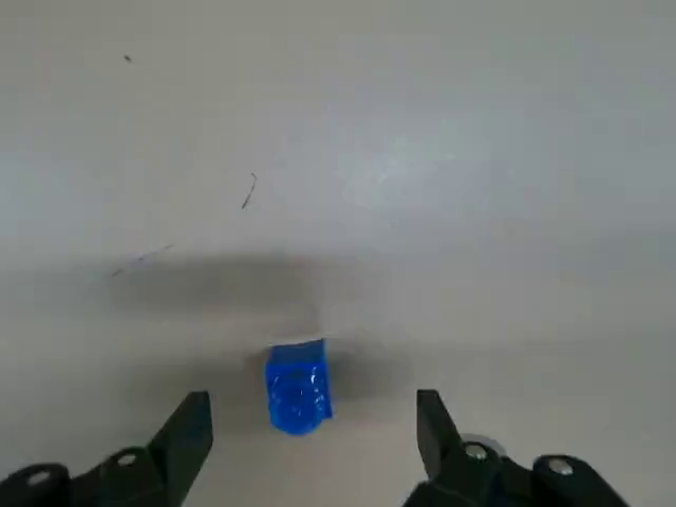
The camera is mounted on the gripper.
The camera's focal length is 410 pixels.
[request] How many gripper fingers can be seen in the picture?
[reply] There are two gripper fingers.
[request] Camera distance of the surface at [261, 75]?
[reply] 8.8 in
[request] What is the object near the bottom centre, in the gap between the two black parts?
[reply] A small, shiny blue block
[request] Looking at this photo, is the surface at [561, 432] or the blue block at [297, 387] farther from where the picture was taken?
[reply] The surface at [561, 432]
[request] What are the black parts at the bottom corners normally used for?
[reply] They are normally used for gripping and picking up objects.
